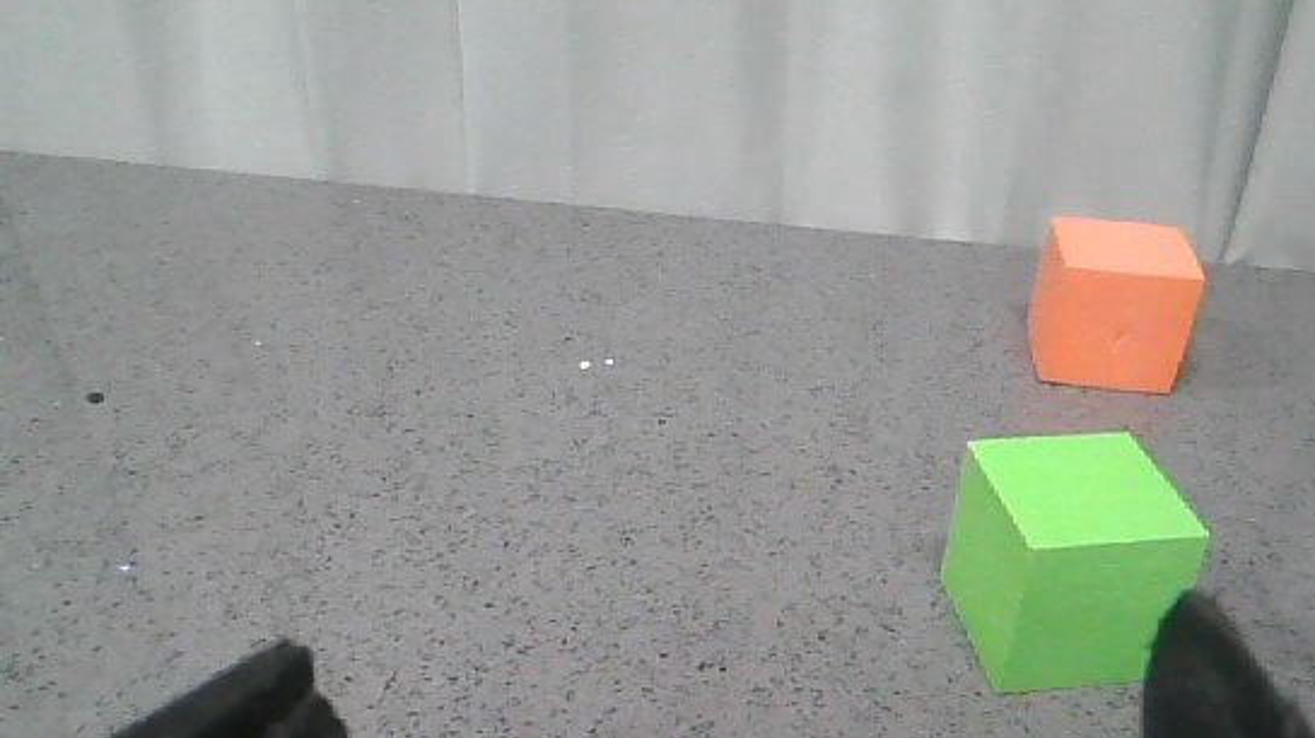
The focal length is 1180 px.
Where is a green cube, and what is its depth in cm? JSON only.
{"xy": [1074, 543], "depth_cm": 36.0}
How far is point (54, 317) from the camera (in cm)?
55.2
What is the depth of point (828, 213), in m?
0.694
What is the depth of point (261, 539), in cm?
43.2
